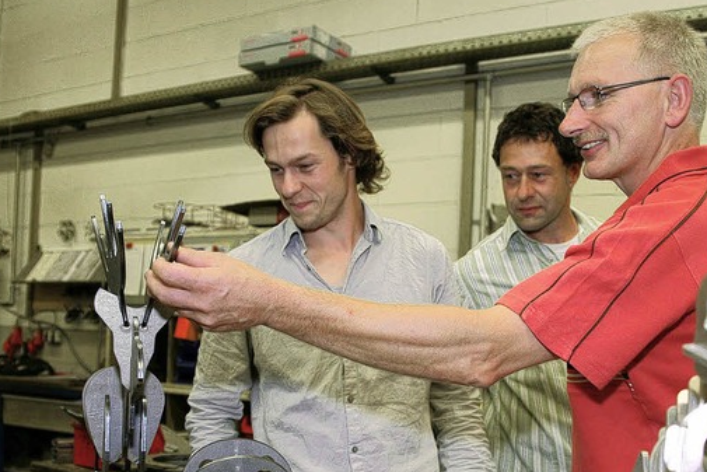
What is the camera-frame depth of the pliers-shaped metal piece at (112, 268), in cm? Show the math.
Edges: (101, 195), (127, 326)
Real size across the line of sight ≈ 16.6 cm
Size in the image = √((127 − 101)² + (326 − 195)²) = 134 px
Focal length ≈ 770 px
Depth = focal length × real size / size in the image = 770 × 16.6 / 134 = 95.4 cm
